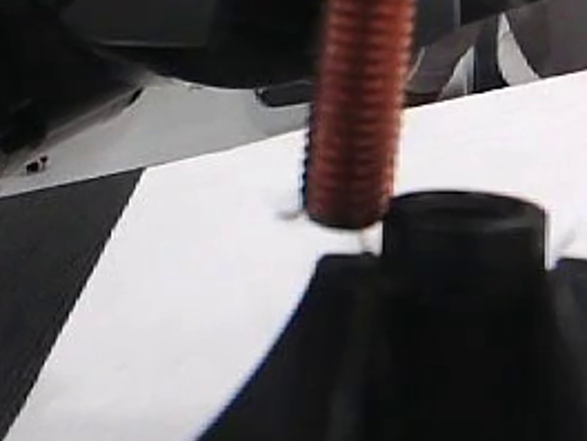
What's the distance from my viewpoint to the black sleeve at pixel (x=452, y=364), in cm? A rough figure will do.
About 11 centimetres from the camera.
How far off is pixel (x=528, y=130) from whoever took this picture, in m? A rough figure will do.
Close to 0.59 metres.
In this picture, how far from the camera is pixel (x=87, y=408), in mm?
Close to 437 millimetres.
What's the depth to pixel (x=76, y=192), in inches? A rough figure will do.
26 inches, roughly.
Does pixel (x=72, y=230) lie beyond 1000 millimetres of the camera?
No.
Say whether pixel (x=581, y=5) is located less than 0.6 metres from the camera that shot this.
No.
